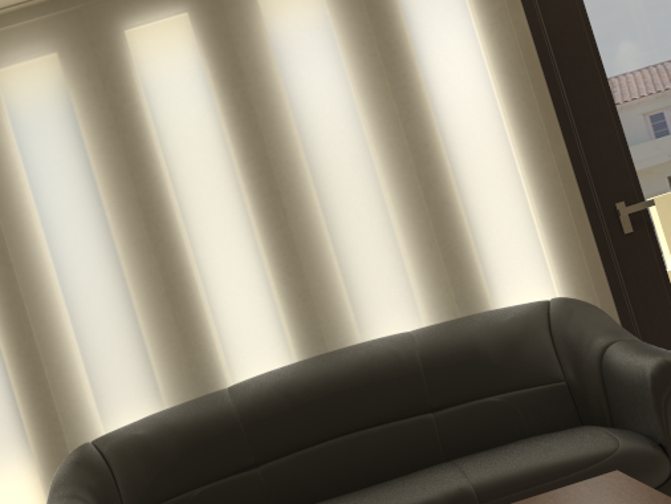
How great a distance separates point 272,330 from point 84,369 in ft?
2.51

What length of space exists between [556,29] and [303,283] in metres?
1.47

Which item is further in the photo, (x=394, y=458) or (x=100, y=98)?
(x=100, y=98)

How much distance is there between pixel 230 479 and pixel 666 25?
8.45ft

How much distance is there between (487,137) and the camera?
15.7 ft

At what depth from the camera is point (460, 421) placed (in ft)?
14.1

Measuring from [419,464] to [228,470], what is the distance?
69 centimetres

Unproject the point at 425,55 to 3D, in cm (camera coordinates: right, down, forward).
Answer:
(36, -80, 478)

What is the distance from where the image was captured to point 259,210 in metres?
4.73

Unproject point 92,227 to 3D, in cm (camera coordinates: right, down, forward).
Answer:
(-97, -10, 468)

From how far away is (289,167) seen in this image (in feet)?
15.5

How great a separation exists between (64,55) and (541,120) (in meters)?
1.94

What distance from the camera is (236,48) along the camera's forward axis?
474cm

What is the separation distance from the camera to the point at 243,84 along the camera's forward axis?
4739 millimetres

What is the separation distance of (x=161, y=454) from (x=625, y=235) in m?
2.08

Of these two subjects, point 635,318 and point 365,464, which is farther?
point 635,318

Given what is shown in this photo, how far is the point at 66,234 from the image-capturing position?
184 inches

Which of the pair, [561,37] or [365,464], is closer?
[365,464]

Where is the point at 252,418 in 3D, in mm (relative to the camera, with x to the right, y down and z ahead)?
(-304, 609, 4294)

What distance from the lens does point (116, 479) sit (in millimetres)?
4299

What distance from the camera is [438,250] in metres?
4.76
